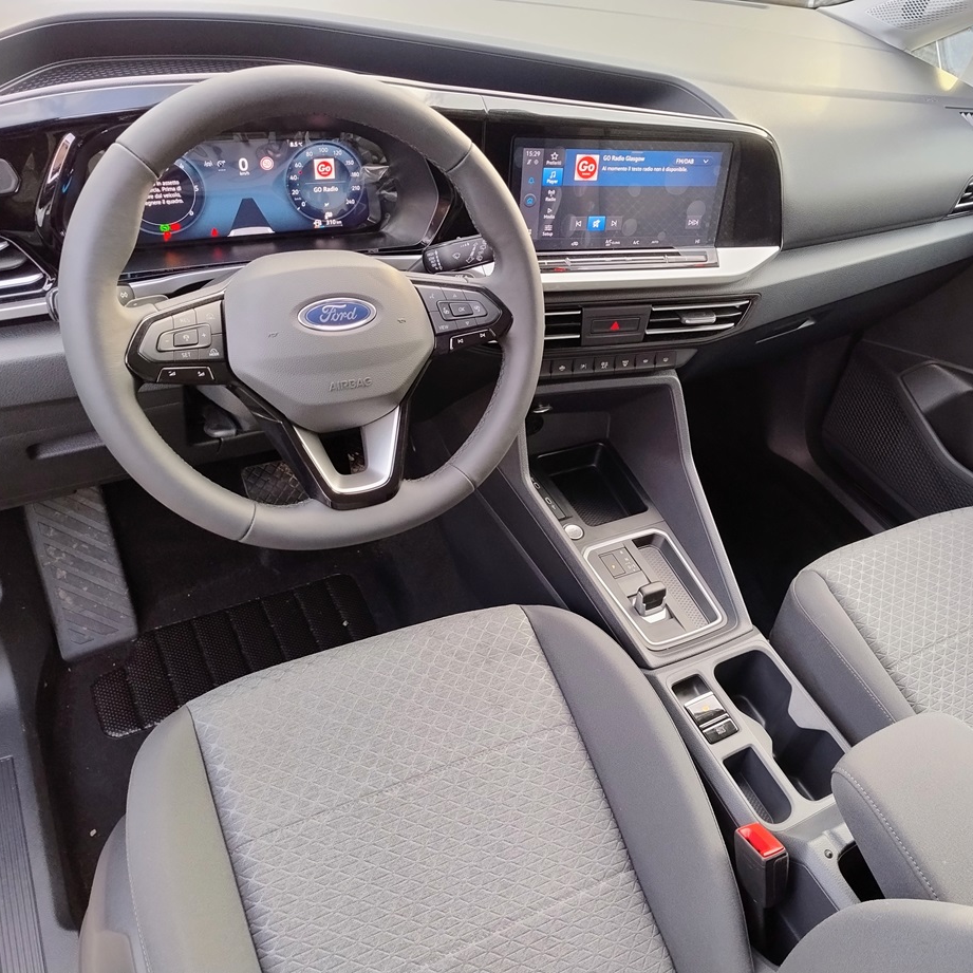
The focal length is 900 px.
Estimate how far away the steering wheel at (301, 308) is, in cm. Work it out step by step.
Endpoints: (58, 308), (544, 308)
Real size ≈ 39.3 cm
Size in the image = 544 - 58 = 486 px
Depth = focal length × real size / size in the image = 900 × 39.3 / 486 = 72.8 cm
